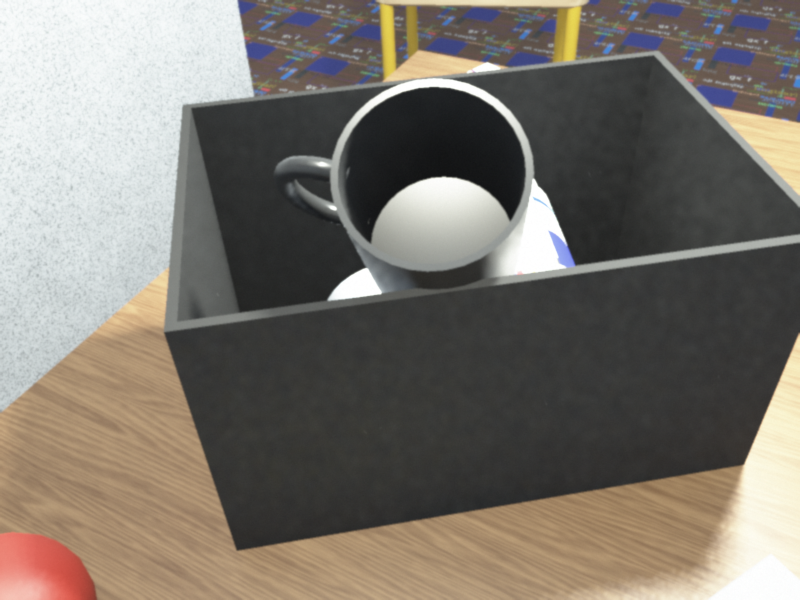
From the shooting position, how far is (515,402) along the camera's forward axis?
0.39 meters

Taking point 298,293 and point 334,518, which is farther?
point 298,293

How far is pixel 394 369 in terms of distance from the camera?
0.36 meters

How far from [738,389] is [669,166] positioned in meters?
0.15

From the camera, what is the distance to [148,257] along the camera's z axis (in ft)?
3.29

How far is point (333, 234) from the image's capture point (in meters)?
0.55

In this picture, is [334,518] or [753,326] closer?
[753,326]

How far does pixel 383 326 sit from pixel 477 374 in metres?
0.06

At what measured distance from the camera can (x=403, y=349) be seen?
0.35m

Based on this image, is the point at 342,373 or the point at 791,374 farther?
the point at 791,374

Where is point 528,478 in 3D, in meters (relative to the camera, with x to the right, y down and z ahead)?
(0.072, 0.100, 0.439)

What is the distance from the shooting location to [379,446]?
39.8cm

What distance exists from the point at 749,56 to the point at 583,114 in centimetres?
210.7

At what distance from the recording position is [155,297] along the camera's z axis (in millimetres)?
602

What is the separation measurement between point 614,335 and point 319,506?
0.18 meters

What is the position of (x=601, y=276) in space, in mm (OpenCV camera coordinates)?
(89, -10, 345)

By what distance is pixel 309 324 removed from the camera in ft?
1.10
